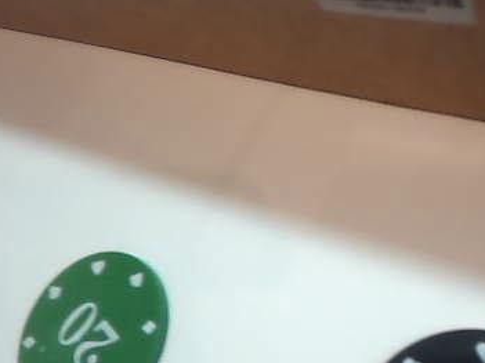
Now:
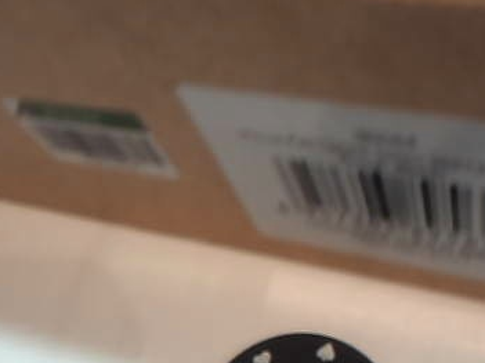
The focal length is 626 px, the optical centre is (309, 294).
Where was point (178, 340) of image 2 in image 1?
[431, 224]
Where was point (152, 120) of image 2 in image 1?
out of view
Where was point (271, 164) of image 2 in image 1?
out of view
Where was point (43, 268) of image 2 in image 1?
[280, 142]
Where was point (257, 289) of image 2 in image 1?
out of view
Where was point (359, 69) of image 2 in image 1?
out of view
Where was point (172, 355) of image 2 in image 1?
[422, 240]
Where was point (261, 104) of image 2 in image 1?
out of view
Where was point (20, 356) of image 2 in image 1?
[256, 232]
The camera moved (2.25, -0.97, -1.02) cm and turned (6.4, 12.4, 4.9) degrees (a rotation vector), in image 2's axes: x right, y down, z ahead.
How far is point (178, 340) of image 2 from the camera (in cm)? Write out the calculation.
In image 1: (431, 224)
Lens distortion: small
With the camera's turn undone = (431, 224) rotated by (-6.4, -12.4, -4.9) degrees = (290, 291)
Shift in x = 290 - 178 = 112 px
Pixels from centre = 290 - 309 = -19 px
Depth = (focal length * move right - pixels from centre * move ahead) / shift = (626 * 2.25 - (-19) * (-1.02)) / 112 = (1408.5 - 19.38) / 112 = 1389.12 / 112 = 12.4 cm
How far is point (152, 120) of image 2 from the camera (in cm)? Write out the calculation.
In image 1: out of view, so can't triangulate
Estimated depth ≈ 9.4 cm
